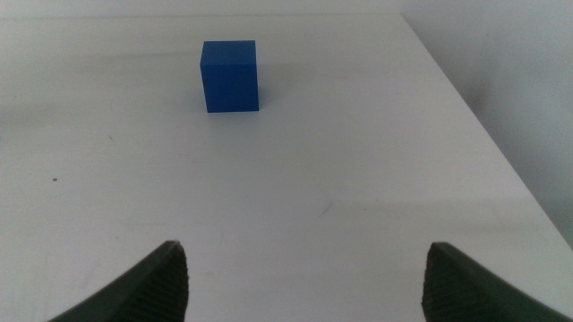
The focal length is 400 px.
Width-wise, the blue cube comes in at 0.05 metres.
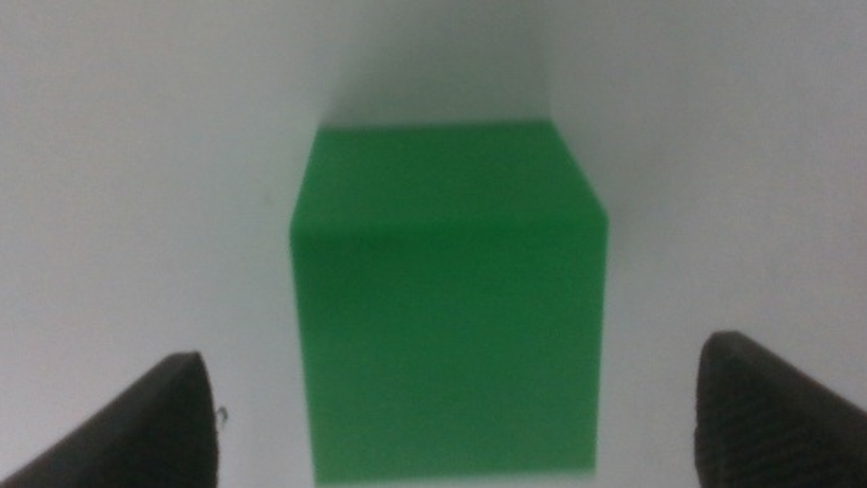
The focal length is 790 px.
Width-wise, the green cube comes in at 0.05 metres.
